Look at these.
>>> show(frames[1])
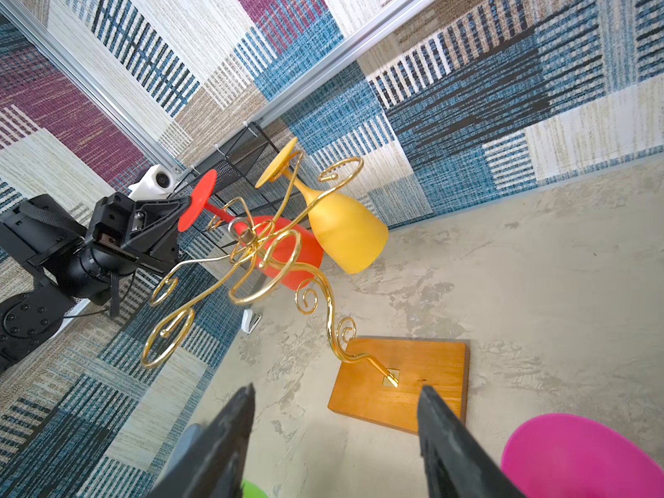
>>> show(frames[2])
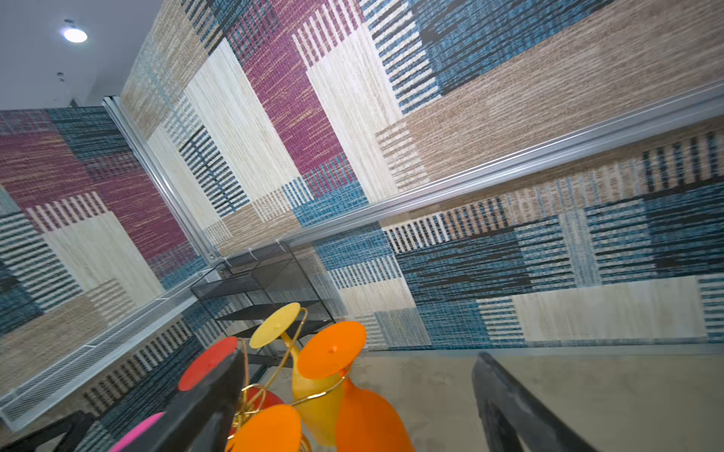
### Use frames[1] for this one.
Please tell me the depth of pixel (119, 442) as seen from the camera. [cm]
~66.8 centimetres

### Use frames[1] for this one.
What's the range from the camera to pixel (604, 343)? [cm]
~32.3 centimetres

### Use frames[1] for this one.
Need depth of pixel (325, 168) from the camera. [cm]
~70.4 centimetres

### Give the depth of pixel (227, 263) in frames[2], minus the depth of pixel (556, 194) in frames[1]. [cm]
32.0 centimetres

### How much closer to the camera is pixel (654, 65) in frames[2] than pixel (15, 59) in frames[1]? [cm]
32.5 centimetres

